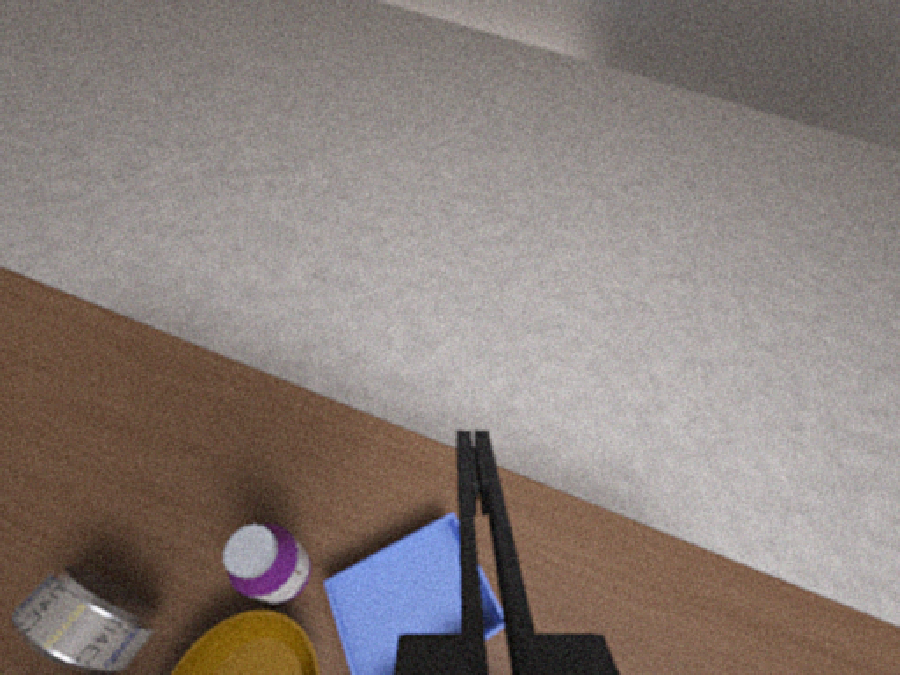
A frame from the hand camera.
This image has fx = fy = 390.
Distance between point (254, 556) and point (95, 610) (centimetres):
11
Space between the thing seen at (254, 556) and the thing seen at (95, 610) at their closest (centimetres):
6
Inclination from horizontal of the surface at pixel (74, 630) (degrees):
23
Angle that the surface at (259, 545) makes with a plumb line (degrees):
90
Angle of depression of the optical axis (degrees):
52
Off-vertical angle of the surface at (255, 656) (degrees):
90
